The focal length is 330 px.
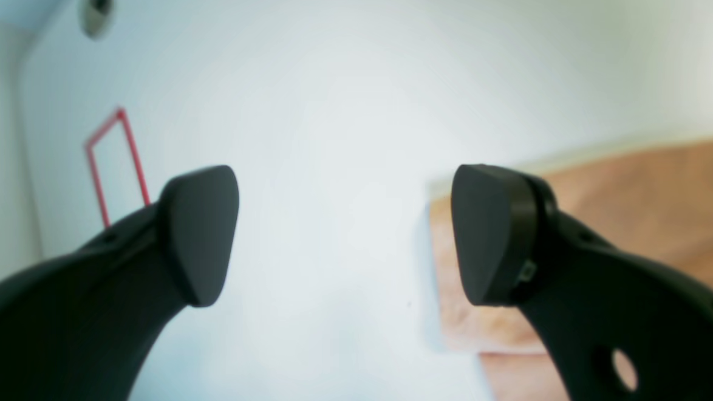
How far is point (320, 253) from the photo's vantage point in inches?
10.19

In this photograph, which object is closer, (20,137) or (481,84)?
(481,84)

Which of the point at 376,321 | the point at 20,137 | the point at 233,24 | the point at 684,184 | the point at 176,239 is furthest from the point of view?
the point at 20,137

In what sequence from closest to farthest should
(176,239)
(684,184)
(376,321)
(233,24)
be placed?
(176,239) → (684,184) → (376,321) → (233,24)

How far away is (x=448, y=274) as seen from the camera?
0.698ft

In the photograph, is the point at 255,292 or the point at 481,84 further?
the point at 255,292

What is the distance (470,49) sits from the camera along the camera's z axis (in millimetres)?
218

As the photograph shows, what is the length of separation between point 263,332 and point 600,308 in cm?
27.2

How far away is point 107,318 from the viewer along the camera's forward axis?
2.35 inches

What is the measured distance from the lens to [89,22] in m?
0.49

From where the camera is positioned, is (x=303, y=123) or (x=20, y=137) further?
(x=20, y=137)

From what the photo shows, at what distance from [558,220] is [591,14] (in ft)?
0.61

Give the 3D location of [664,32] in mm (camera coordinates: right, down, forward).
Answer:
(163, -89, 174)

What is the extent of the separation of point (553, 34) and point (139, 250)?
234 millimetres

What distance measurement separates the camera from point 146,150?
0.39 m

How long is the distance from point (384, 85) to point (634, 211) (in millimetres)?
170

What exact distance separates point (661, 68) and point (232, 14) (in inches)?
13.50

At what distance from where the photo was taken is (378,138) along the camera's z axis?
0.24 m

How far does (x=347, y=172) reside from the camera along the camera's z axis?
253mm

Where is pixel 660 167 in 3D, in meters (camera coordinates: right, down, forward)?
(0.157, -0.017, 0.169)

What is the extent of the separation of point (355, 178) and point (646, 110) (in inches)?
6.85

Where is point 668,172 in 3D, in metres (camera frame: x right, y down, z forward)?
(0.160, -0.014, 0.168)

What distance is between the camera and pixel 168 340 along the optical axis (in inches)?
13.56
